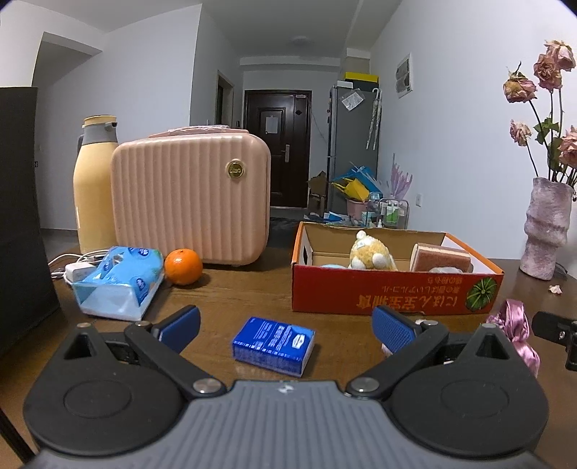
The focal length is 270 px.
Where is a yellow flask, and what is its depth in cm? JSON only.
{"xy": [92, 188], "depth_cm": 44.5}
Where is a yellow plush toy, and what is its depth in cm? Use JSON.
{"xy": [370, 253], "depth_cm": 33.7}
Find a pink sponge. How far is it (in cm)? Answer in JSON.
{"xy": [442, 258], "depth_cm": 38.6}
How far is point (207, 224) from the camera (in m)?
0.445
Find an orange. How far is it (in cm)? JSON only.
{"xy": [183, 267], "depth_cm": 39.1}
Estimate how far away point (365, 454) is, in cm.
3.7
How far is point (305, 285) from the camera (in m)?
0.339
